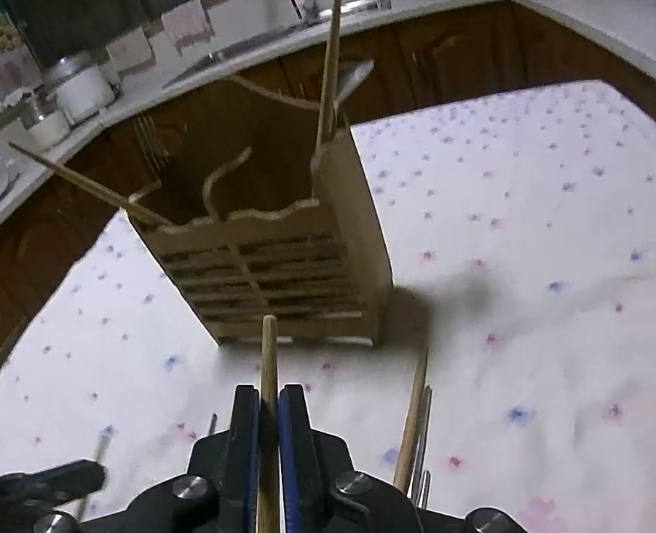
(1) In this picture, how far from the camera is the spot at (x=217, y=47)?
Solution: 171.0 cm.
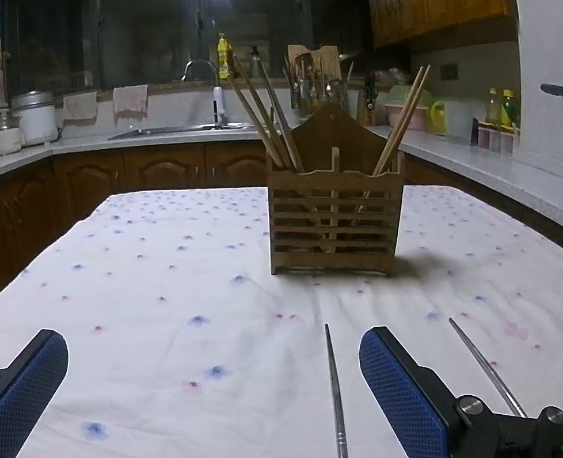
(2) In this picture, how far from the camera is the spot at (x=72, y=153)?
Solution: 131.9 cm.
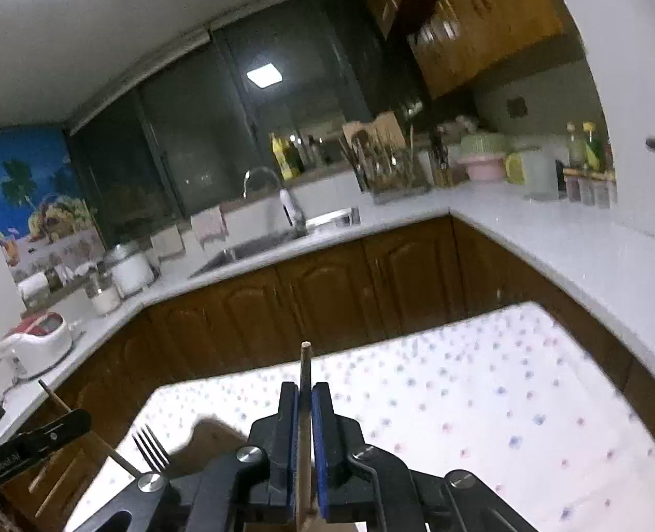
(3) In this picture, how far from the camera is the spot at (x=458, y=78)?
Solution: 110.5 cm.
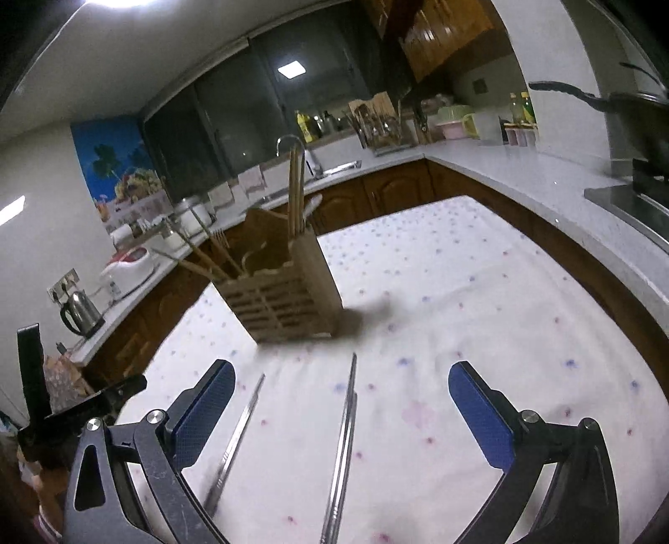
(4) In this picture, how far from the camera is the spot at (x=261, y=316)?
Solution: 34.6 cm.
